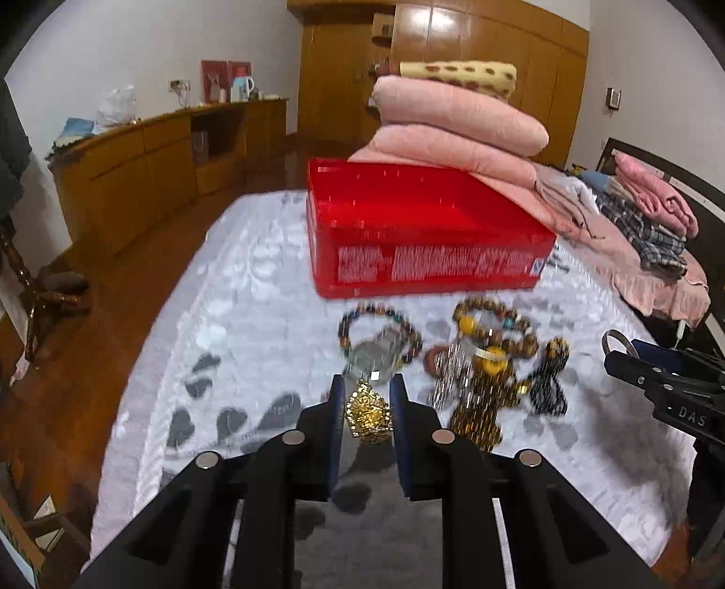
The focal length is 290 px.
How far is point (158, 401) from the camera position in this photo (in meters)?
0.142

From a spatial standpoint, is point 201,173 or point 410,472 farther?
point 201,173

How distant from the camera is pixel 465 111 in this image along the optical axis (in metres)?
0.776

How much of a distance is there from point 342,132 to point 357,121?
10.22 inches

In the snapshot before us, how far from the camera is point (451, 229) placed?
215mm

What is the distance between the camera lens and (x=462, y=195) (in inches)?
16.83

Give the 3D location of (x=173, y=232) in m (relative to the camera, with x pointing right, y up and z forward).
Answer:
(-1.012, 0.346, 1.273)

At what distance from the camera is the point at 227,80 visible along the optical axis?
1833mm

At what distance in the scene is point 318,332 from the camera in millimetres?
208

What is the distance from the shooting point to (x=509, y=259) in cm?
24.8

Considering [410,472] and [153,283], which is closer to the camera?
[410,472]

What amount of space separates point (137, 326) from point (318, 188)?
0.891 meters

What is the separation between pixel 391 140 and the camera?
0.905 metres

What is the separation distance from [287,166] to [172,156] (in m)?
1.182

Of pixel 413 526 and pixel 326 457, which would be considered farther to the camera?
pixel 413 526

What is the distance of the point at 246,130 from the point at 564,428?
241.0 centimetres

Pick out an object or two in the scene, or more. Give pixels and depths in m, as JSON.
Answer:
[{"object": "white leaf-patterned bedspread", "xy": [236, 327], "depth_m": 0.202}, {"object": "gold pendant", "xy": [369, 413], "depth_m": 0.111}]

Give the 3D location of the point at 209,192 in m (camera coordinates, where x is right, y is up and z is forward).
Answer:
(-1.023, 0.690, 1.642)
